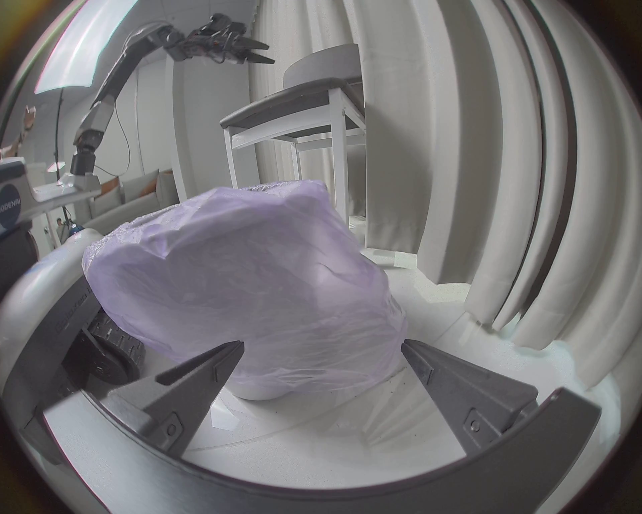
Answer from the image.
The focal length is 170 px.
<question>How much distance lies between the point at (442, 242) and the point at (373, 119), point to point in centimetres?</question>
<answer>Approximately 32.8 cm.</answer>
<question>Give the depth of the point at (442, 242) relative to the camera. Measure in centimetres.</question>
<answer>Estimated at 29.6 cm.</answer>
<question>Looking at this photo, what's the depth of the point at (315, 148) in centimetres?</question>
<answer>Looks like 67.0 cm.</answer>
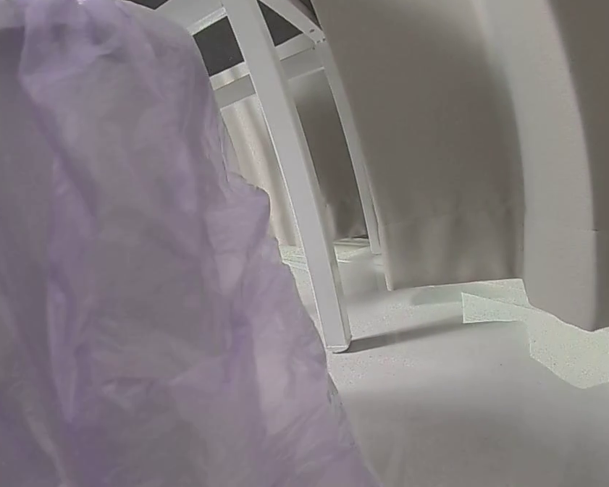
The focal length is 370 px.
<question>How much distance lies between the point at (179, 12) and the point at (332, 280), point to point in centimetres?</question>
<answer>Approximately 30.3 cm.</answer>
<question>Give the depth of the point at (392, 40) relative to the camera. Measure in centimetres.</question>
<answer>Estimated at 40.4 cm.</answer>
<question>Looking at this photo, what's the depth of the point at (332, 280) in centimetres?</question>
<answer>Looks like 38.1 cm.</answer>
